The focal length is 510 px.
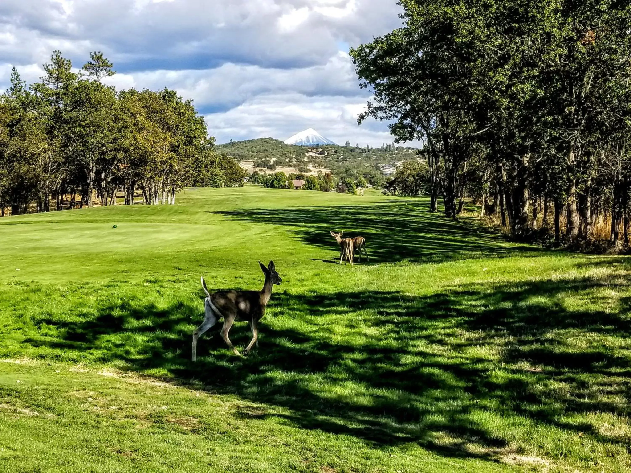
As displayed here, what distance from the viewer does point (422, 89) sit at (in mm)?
38281

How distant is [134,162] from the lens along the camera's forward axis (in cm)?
7494

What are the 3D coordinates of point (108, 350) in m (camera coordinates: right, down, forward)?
(-5.69, 3.12, 13.93)

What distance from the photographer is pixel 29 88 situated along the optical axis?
6969cm

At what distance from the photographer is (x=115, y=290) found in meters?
16.6

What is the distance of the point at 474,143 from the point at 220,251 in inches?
877

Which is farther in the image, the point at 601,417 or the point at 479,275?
the point at 479,275

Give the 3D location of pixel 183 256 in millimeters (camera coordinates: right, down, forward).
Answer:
(-5937, 913, 22812)

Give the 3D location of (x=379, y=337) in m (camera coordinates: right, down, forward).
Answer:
(1.73, 2.77, 13.82)

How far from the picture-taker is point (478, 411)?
9859 millimetres

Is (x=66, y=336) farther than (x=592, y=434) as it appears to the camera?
Yes

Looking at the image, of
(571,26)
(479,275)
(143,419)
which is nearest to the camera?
(143,419)

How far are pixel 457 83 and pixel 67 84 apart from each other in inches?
2233

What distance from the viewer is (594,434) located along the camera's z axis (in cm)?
869

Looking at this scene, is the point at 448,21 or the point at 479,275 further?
the point at 448,21

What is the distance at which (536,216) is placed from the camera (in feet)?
137

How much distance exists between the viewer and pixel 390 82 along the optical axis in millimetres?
39250

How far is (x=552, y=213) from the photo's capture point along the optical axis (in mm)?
42625

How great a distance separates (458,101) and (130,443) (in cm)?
3298

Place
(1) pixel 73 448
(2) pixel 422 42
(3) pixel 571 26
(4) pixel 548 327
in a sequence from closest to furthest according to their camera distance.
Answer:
(1) pixel 73 448 < (4) pixel 548 327 < (3) pixel 571 26 < (2) pixel 422 42

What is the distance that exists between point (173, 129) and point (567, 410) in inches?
2952

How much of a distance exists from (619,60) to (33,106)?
70.8m

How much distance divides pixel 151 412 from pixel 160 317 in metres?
7.09
